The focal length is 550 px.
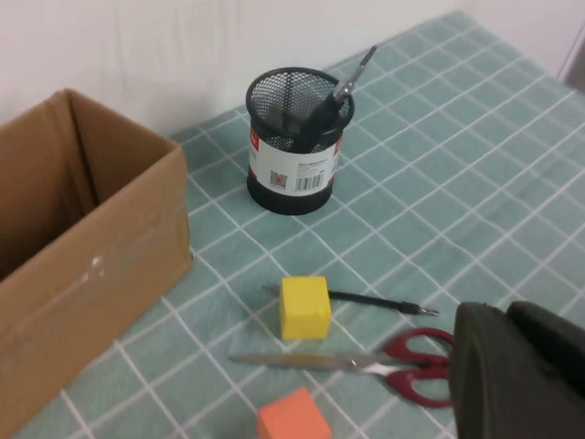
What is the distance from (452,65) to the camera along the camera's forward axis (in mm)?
692

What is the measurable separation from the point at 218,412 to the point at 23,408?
0.127 metres

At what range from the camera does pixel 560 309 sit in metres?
0.477

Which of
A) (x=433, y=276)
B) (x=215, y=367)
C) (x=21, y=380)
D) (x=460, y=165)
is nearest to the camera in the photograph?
(x=21, y=380)

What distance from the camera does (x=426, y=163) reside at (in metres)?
0.576

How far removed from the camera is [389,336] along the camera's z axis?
17.40 inches

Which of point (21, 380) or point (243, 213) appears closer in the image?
point (21, 380)

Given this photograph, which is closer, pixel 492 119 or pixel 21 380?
pixel 21 380

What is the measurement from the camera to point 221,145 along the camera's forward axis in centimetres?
56.6

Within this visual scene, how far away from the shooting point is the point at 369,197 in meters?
0.538

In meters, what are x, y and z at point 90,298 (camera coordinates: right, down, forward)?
(-0.128, 0.043, 0.360)

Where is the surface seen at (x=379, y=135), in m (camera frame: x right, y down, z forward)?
(0.097, -0.103, 0.597)

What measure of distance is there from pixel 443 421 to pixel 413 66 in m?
0.441

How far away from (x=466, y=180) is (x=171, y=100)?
0.312m

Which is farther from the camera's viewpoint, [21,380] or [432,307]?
[432,307]

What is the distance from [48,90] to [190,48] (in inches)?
5.59

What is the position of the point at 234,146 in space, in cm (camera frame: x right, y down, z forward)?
(-5.6, -8.7, 56.6)

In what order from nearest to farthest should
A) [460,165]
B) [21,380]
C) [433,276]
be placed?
[21,380], [433,276], [460,165]

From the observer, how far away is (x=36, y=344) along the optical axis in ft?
1.100

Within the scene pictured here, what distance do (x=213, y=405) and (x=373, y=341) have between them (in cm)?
13.2

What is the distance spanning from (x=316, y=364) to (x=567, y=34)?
831 millimetres

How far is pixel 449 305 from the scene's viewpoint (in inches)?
18.49

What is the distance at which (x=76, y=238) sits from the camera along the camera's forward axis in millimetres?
331
